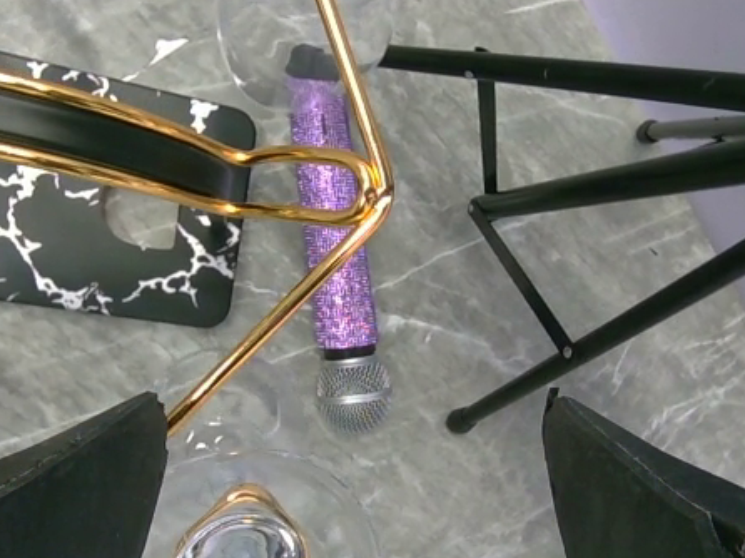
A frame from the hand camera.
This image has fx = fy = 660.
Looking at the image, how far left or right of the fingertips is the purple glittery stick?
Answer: The sideways correction needed to align the end effector with the purple glittery stick is 1.8 cm to the left.
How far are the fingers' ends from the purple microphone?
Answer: Measured at the fingertips, my distance to the purple microphone is 27.6 cm.
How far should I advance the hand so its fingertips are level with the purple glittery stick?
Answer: For the fingertips to be even with the purple glittery stick, the arm must advance 20.0 cm.
